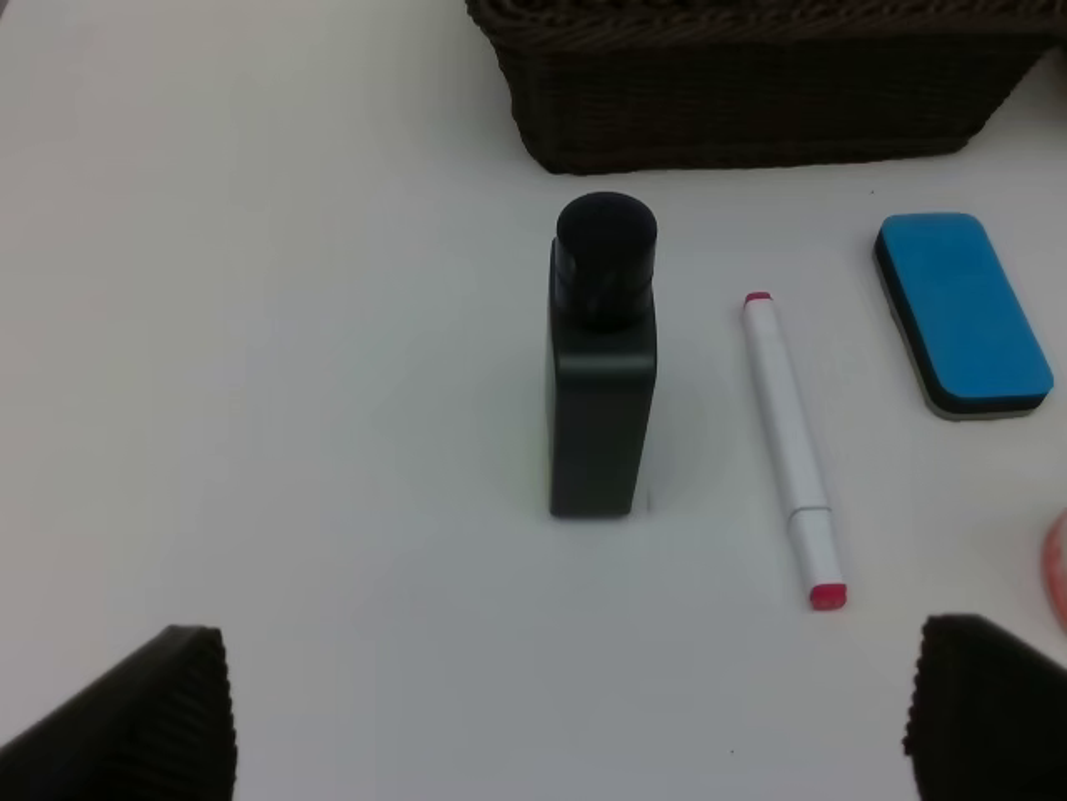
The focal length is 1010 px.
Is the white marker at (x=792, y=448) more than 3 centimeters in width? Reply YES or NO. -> NO.
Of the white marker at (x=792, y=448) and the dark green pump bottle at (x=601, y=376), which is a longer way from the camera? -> The white marker.
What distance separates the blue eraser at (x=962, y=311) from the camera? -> About 0.461 meters.
